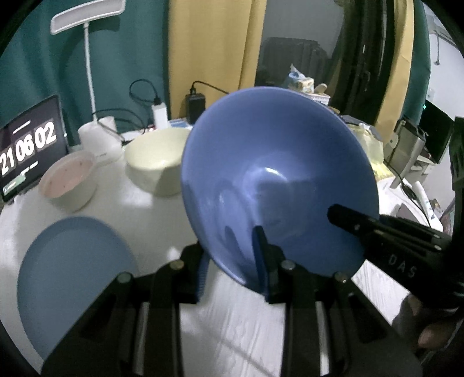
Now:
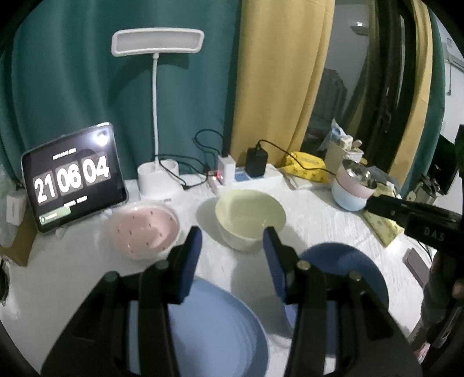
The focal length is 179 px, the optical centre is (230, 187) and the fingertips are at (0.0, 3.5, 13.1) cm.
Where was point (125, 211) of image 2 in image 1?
[59, 164]
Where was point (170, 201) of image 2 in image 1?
[105, 155]
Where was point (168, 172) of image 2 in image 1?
[104, 128]
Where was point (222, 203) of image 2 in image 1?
[136, 143]
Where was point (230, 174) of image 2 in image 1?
[160, 119]
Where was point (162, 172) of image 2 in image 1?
[98, 128]
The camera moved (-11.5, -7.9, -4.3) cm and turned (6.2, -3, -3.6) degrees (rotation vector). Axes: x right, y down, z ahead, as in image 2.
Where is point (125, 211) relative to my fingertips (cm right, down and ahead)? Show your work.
Same point in image 1: (59, 164)
Lens distortion: too large to triangulate
Depth by eye ≈ 26.7 cm
Right of the camera ≈ -18.1 cm
Down from the camera ≈ 4.1 cm
Offset = (right, down, depth) − fingertips = (-18.1, 4.1, 26.7) − (0.0, 3.5, 13.1) = (-18.1, 0.6, 13.6) cm
Would the fingertips close on that exact spot? no
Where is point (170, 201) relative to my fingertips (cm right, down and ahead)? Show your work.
Same point in image 1: (105, 155)
Lens distortion: too large to triangulate
Depth by eye ≈ 36.7 cm
Right of the camera ≈ -13.1 cm
Down from the camera ≈ 2.9 cm
Offset = (right, down, depth) − fingertips = (-13.1, 2.9, 36.7) − (0.0, 3.5, 13.1) = (-13.1, -0.6, 23.6) cm
Would the fingertips close on that exact spot? no
